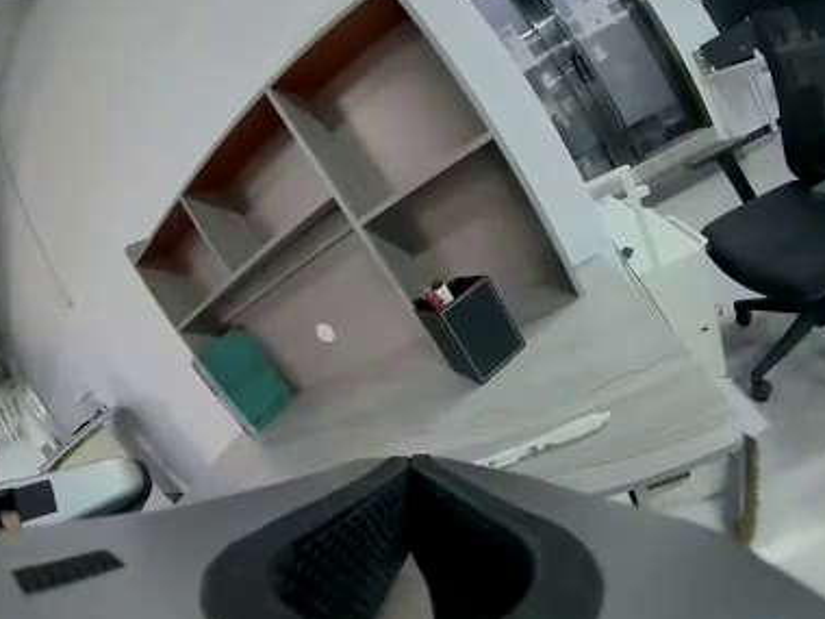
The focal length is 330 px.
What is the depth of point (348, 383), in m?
0.715
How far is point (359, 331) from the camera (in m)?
0.752
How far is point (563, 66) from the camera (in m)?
2.540
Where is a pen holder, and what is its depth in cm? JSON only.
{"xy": [472, 331], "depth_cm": 40.4}
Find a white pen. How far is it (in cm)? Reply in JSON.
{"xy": [552, 439], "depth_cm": 26.9}
